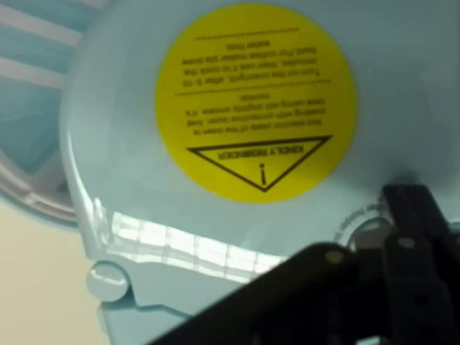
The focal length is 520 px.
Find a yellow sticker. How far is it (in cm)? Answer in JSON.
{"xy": [258, 103], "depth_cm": 16.4}
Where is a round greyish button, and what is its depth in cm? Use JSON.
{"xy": [368, 233], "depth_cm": 17.4}
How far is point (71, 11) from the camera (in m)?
0.200
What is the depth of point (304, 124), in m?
0.166
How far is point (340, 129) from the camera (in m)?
0.167
